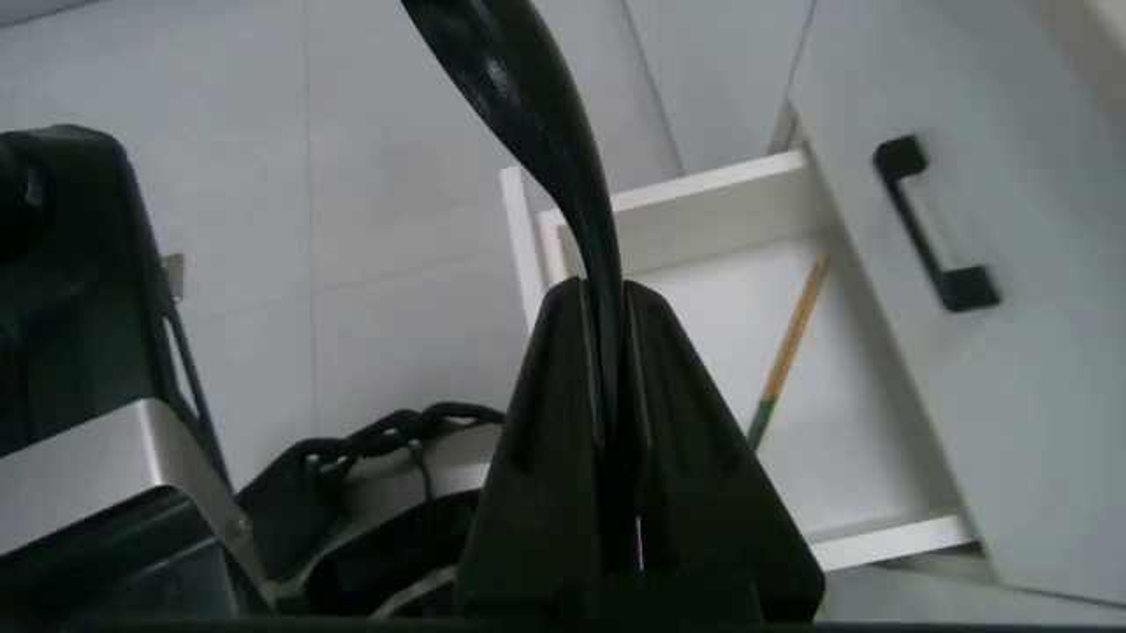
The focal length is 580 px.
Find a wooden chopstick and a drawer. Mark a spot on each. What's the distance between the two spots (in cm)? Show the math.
Wooden chopstick: pixel (783, 361), depth ≈ 57.3 cm
Drawer: pixel (729, 229), depth ≈ 57.2 cm
Gap in the image plane ≈ 14.2 cm
Depth gap = 57.3 − 57.2 = 0.1 cm
Distance = √(gap in the image plane² + depth gap²) = √(14.2² + 0.1²) = 14.2 cm
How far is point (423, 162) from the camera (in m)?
1.22
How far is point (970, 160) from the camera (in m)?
0.28
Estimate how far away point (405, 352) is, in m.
1.08
